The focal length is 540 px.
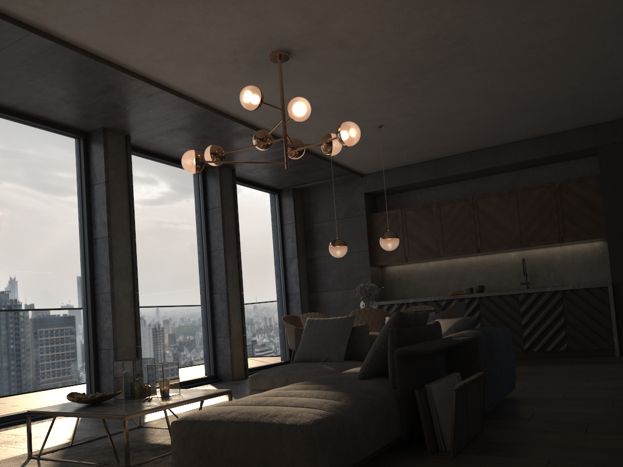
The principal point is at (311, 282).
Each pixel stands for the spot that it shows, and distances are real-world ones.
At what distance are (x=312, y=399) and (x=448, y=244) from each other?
6.07 meters

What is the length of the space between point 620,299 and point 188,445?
6.33 m

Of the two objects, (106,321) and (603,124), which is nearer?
(106,321)

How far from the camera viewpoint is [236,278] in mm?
7642

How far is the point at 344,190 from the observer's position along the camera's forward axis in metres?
9.00

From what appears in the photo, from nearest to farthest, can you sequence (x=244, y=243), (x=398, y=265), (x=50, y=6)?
(x=50, y=6) < (x=244, y=243) < (x=398, y=265)

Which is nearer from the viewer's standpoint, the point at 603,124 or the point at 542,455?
the point at 542,455

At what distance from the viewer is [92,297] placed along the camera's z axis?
19.1 feet

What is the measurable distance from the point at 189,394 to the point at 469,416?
1.83 metres

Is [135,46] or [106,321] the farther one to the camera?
[106,321]

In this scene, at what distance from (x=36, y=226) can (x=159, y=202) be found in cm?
175

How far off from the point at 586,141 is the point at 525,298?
2234mm

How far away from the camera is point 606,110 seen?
6.63 m

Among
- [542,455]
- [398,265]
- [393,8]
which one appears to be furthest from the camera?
[398,265]

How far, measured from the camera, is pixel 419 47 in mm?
4675

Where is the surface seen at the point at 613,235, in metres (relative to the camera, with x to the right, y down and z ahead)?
(3.91, -0.61, 6.96)

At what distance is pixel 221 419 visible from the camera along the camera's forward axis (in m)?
2.51

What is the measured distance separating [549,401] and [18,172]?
17.2ft

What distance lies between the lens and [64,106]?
5.23m

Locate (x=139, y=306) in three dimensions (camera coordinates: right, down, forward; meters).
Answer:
(-1.94, 0.26, 6.03)

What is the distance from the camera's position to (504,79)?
18.0 feet

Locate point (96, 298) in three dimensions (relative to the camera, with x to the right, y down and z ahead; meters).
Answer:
(-2.33, 0.17, 5.83)

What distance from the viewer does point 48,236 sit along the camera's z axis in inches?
216
